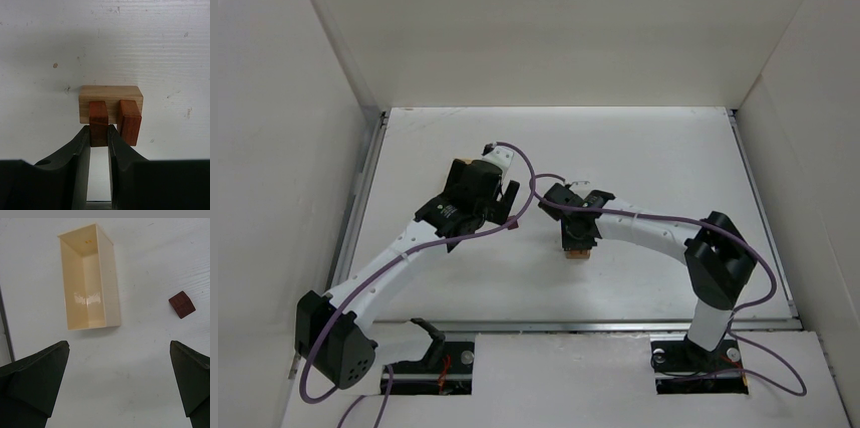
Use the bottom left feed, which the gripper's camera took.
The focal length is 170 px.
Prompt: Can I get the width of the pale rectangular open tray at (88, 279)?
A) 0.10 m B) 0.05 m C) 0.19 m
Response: A) 0.10 m

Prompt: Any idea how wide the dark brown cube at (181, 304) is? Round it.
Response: 0.03 m.

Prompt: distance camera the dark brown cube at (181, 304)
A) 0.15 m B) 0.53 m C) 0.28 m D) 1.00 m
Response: C) 0.28 m

